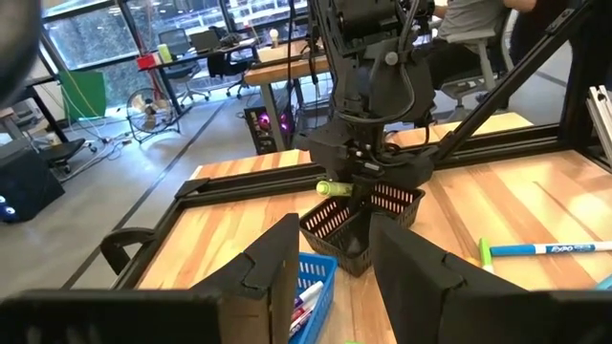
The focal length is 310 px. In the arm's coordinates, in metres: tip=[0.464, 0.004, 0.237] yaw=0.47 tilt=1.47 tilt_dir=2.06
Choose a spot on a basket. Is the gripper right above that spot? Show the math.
Basket: pixel (359, 220)
Spot straight below the gripper: below the picture
Offset right in the picture ~ 0.012 m
Offset up in the picture ~ 0.304 m
Picture right, in the arm's axes = (cos(yaw), sin(yaw)) = (cos(0.47), sin(0.47)) = (0.892, 0.453)
Picture up, in the arm's axes = (-sin(yaw), cos(yaw)) = (-0.453, 0.892)
Move = offset right * picture right + offset up * picture up = 0.012 * (0.892, 0.453) + 0.304 * (-0.453, 0.892) = (-0.127, 0.277) m
New position = tip + move = (0.464, 0.004) + (-0.127, 0.277) = (0.337, 0.281) m
Length of the move = sqrt((-0.127)**2 + 0.277**2) = 0.305 m
Lined up (within 0.02 m)? 0.305 >= 0.02, so no
